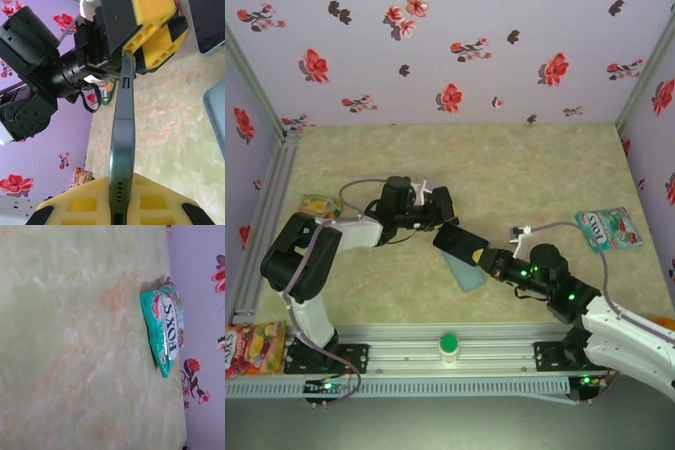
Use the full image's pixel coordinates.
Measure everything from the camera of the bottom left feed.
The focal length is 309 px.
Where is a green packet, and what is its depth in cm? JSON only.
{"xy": [166, 330], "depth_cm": 46.2}
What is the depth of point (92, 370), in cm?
30.4
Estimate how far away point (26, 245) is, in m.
0.22
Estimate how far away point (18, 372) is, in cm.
21.0
